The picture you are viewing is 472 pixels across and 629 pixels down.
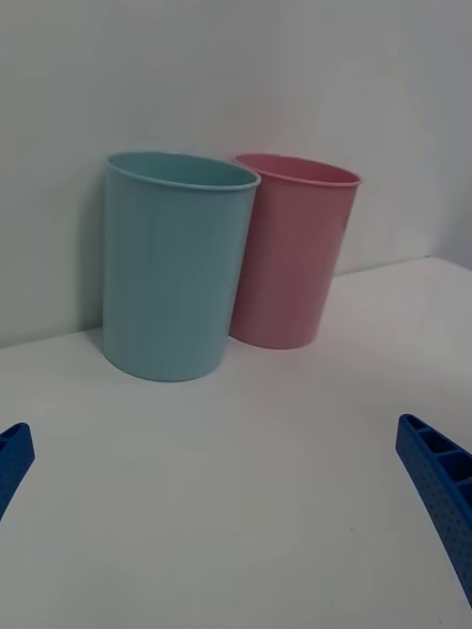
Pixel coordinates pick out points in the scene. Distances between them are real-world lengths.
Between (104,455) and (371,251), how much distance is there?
68.6 cm

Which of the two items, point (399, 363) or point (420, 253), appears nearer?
point (399, 363)

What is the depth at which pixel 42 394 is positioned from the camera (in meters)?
0.48

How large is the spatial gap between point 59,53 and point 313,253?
0.34m

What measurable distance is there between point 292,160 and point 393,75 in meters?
0.25

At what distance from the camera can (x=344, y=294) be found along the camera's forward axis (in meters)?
0.84

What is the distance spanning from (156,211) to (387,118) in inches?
20.75

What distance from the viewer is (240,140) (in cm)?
62.9

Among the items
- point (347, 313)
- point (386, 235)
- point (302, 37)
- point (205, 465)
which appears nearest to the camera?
point (205, 465)

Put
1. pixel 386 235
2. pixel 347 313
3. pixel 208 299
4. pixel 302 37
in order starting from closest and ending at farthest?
pixel 208 299
pixel 302 37
pixel 347 313
pixel 386 235

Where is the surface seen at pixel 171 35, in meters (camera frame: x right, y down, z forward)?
(-0.071, -0.306, 0.516)

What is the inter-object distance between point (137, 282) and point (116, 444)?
0.515ft

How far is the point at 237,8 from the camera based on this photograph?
0.55 meters

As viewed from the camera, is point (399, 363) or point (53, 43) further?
point (399, 363)

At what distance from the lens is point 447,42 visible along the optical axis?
2.650 feet

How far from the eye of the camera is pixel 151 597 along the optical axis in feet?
1.00

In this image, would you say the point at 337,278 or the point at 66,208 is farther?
the point at 337,278

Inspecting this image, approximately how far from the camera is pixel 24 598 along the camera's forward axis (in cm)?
29.3

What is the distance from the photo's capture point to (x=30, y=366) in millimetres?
523

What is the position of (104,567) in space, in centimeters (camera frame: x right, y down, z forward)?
(-8.6, 16.5, 31.8)

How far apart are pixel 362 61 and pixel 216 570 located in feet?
2.27

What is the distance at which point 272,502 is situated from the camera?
1.282 ft

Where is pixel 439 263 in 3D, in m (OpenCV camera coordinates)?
(0.455, -0.114, 1.097)
